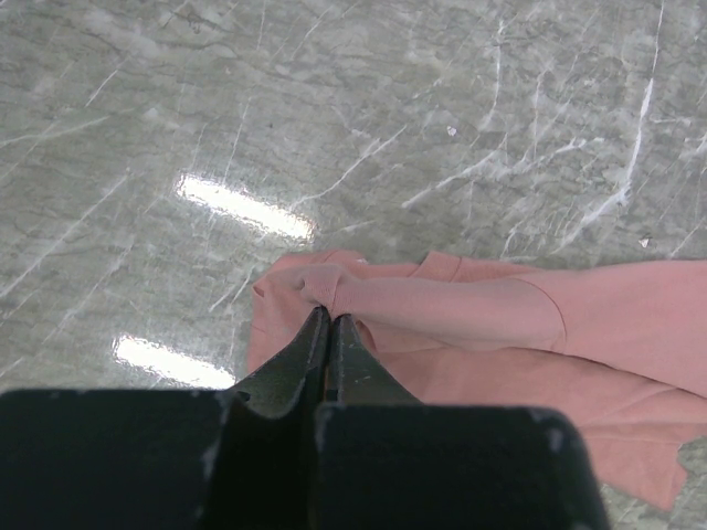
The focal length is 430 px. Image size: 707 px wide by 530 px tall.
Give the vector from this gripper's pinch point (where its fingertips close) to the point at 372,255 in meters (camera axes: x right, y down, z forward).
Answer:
(0.021, -0.026, 0.154)

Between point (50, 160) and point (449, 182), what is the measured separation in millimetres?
265

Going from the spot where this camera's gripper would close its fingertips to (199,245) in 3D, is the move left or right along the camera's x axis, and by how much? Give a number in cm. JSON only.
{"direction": "left", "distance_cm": 9.5}

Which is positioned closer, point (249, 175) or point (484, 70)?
point (249, 175)

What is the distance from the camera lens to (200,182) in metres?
0.286

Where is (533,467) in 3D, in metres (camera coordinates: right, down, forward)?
(0.013, 0.014, 0.031)

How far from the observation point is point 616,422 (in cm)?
29.9

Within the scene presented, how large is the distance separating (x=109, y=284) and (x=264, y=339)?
10.6cm

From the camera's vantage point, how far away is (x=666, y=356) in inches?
11.90

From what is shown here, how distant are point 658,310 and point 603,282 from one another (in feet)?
0.156

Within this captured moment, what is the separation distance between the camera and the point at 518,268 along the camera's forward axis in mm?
312

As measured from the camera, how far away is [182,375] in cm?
28.5

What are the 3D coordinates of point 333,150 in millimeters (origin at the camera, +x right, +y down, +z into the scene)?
(-13, -81, 299)

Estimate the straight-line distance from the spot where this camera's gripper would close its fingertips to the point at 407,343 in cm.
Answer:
13.4

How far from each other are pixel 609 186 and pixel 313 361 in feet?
1.063

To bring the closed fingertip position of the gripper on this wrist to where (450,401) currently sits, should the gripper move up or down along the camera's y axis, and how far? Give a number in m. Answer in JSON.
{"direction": "down", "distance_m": 0.073}

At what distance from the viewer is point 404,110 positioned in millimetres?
307

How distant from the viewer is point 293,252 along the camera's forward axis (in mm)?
295

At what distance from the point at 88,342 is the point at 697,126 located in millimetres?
479

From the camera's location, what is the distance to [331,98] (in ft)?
0.980

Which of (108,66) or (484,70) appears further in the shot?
(484,70)

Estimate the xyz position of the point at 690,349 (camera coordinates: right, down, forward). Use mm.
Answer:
(243, 58, 306)

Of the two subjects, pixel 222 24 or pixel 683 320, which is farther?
pixel 683 320

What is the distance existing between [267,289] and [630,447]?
289mm

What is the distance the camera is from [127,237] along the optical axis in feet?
0.916
